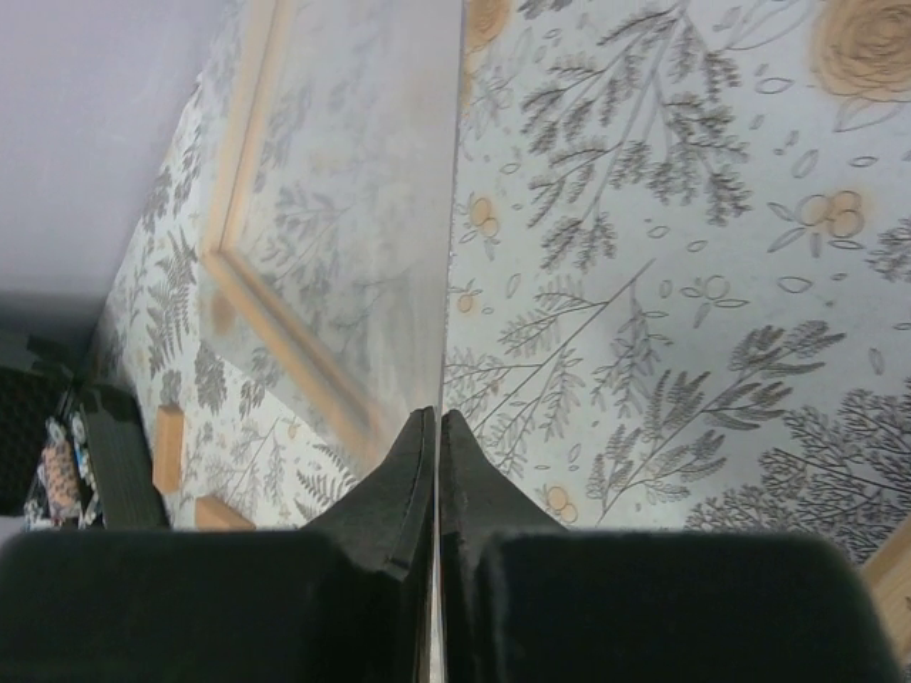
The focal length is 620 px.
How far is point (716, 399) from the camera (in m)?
0.207
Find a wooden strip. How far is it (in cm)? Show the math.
Position in the image: (170, 420)
Opposite edges: (165, 493), (171, 406)
Size in pixels = sqrt((171 - 165)^2 + (493 - 406)^2) = 87 px
Actual size: about 7.9 cm
Depth = focal length * actual size / size in pixels = 620 * 7.9 / 87 = 56.3 cm
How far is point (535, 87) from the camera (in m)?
0.254
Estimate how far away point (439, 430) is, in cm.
12.5
